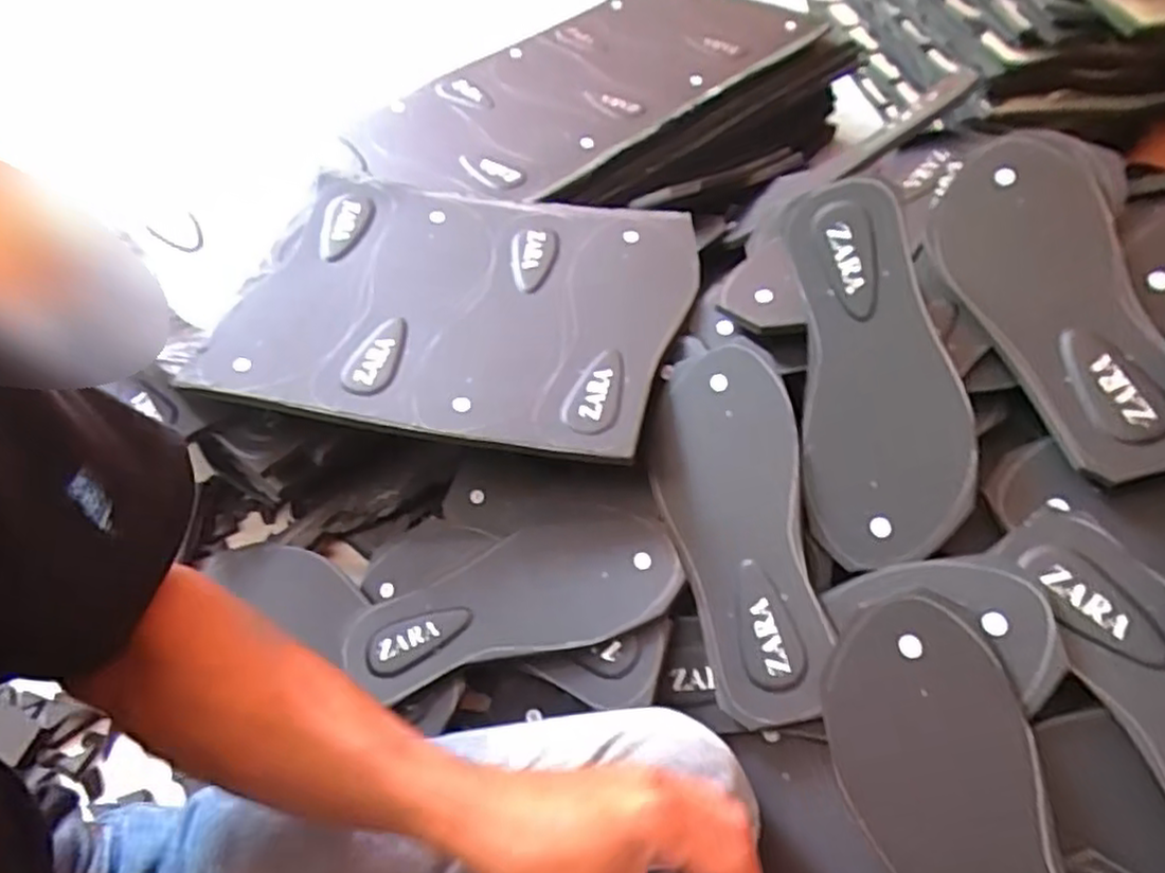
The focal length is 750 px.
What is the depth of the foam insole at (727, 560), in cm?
49.6
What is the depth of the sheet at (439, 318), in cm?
59.5
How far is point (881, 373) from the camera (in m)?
0.468
